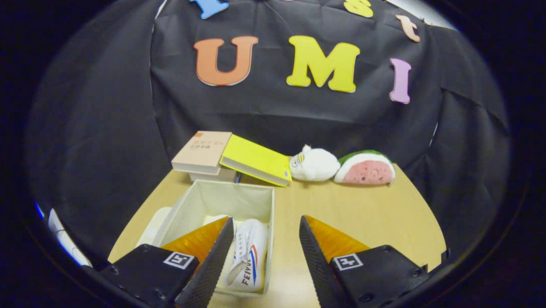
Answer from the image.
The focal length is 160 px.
Query: How far from the yellow book at (256, 160) is the open storage box at (265, 204)?
Result: 23.9 centimeters
Query: If I'm looking through this camera, how far away is the watermelon-slice plush at (366, 168)?
Result: 54.3 centimeters
Query: Please report the distance between the lens and the yellow book at (256, 160).
Result: 57.4 centimeters
Query: What depth would a depth sensor at the camera report for the white plush toy at (313, 164)?
Result: 56.7 centimeters
Query: The open storage box at (265, 204) or the wooden table at (372, 214), farther from camera?
Result: The wooden table
Query: Depth reading at the tan book at (202, 151)?
Result: 53.8 centimeters
